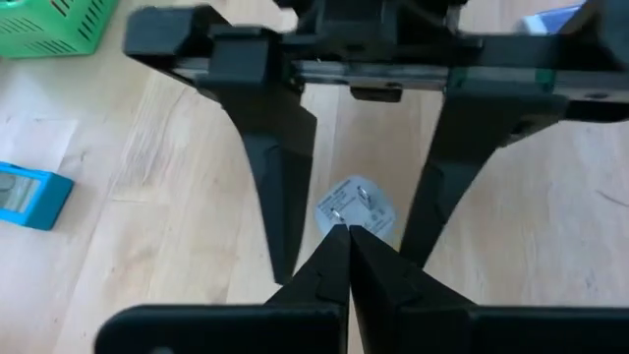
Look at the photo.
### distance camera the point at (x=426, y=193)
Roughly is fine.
10 centimetres

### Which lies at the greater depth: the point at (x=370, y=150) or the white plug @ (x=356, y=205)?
the point at (x=370, y=150)

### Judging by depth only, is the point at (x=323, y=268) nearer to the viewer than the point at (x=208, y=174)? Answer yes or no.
yes

